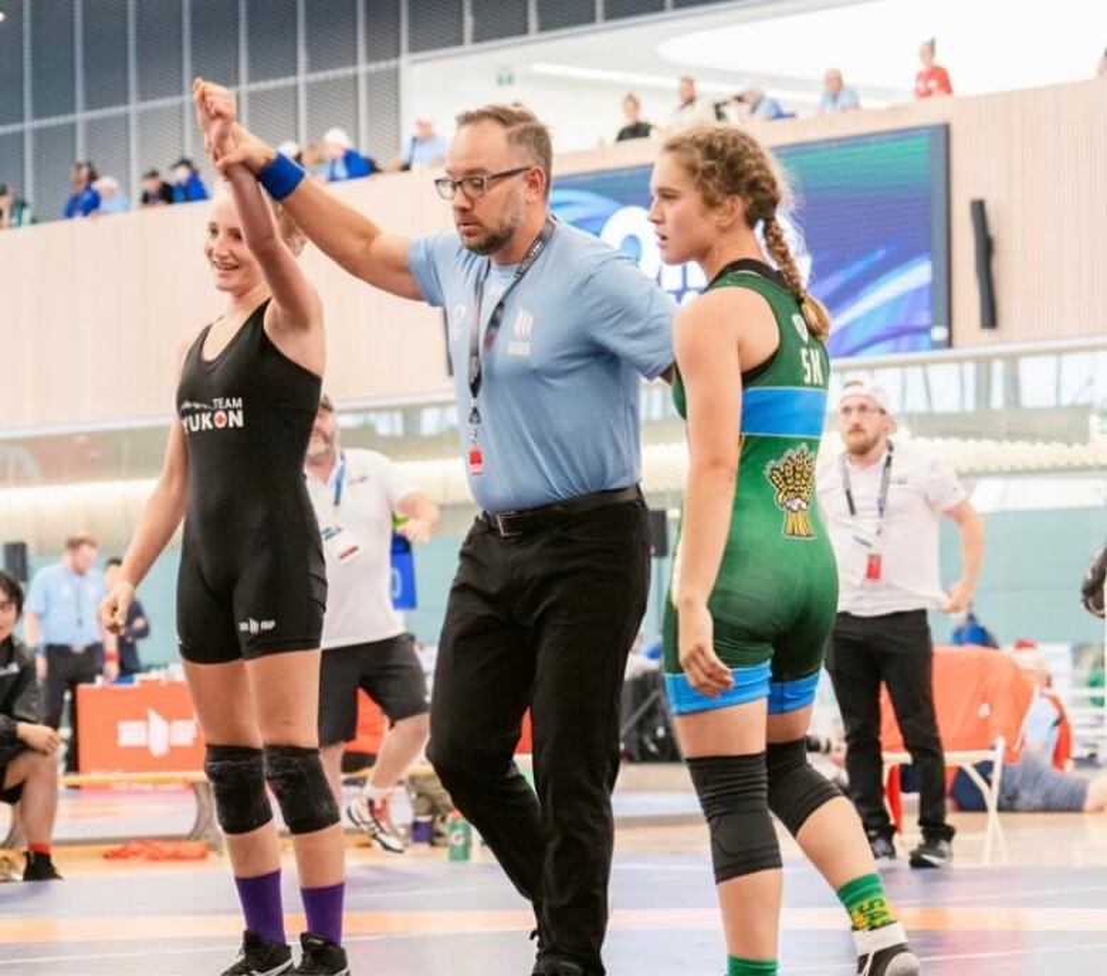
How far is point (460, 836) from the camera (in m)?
10.766
